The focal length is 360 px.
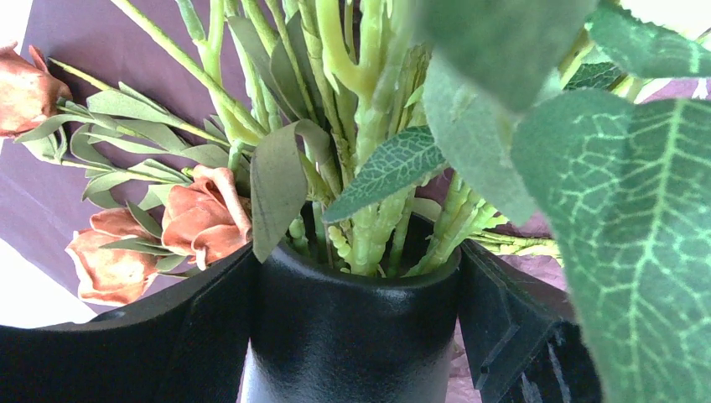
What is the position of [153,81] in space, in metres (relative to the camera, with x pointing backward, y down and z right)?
(-0.183, -0.061, -0.106)

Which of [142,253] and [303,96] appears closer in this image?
[303,96]

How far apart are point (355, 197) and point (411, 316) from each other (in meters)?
0.041

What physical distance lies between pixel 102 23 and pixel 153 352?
7.44 inches

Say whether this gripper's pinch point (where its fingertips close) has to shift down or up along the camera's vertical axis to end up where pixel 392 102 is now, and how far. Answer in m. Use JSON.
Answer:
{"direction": "up", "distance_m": 0.046}

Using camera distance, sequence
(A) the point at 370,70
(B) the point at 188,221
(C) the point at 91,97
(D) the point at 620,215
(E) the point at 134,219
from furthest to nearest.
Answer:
(E) the point at 134,219
(C) the point at 91,97
(B) the point at 188,221
(A) the point at 370,70
(D) the point at 620,215

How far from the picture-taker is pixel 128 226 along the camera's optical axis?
0.193 m

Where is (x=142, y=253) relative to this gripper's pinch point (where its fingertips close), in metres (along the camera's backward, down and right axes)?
(-0.036, 0.008, -0.113)

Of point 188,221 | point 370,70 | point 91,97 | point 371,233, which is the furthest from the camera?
point 91,97

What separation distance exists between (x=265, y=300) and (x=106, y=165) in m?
0.161

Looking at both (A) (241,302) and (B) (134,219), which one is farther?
(B) (134,219)

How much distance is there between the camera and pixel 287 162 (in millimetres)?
88

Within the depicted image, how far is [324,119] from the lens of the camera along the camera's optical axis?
115 mm

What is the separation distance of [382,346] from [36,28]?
240mm

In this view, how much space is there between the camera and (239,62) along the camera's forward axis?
168 mm

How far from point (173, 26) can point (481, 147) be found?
168 mm

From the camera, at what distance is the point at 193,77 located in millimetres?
176

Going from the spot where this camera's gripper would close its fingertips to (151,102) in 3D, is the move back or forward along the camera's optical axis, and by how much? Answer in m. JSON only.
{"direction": "forward", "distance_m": 0.033}

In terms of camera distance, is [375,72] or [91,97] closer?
[375,72]

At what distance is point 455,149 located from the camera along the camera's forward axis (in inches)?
2.86

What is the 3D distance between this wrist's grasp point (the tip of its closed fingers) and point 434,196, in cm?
4.0

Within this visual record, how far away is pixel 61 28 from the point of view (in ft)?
0.615

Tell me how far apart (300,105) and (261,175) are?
1.41 inches

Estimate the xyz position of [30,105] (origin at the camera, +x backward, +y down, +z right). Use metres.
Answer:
(-0.175, -0.047, -0.162)

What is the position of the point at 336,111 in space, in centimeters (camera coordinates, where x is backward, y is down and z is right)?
(-11.1, -2.8, -0.8)

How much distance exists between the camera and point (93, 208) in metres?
0.224

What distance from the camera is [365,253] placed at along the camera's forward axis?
0.381 ft
